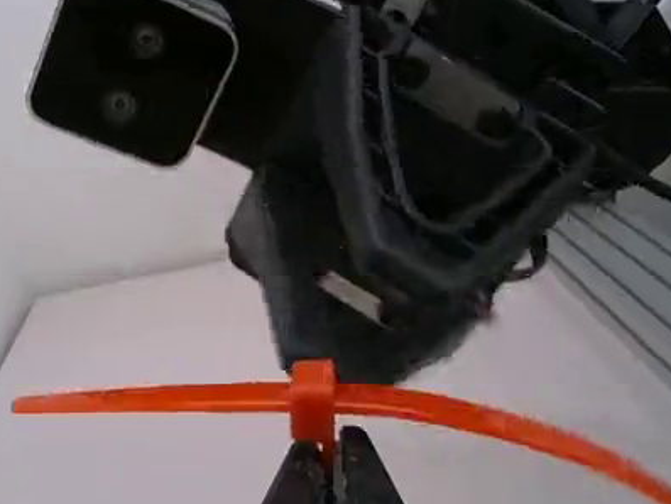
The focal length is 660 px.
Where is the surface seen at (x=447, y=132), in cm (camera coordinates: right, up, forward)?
(2.5, 2.6, 14.6)

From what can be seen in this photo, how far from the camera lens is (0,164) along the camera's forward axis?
87.2 centimetres

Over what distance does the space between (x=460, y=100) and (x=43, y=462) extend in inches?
24.29

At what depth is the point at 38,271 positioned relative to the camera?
3.104 feet

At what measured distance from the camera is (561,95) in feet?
0.492

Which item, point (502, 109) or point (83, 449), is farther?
point (83, 449)

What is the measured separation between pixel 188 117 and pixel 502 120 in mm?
78

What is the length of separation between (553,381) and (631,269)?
17.7 cm

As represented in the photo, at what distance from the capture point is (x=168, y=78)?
161mm

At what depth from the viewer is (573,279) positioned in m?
0.743

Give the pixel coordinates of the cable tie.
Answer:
(482, 415)

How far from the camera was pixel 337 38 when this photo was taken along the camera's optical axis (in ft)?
0.471

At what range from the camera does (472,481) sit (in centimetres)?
52.9

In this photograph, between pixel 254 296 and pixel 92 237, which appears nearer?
pixel 254 296

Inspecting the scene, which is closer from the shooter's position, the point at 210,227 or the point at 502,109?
the point at 502,109

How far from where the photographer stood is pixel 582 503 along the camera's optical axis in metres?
0.493

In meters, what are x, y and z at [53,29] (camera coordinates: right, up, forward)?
(-0.066, 0.052, 0.150)

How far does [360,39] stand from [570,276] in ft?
2.208
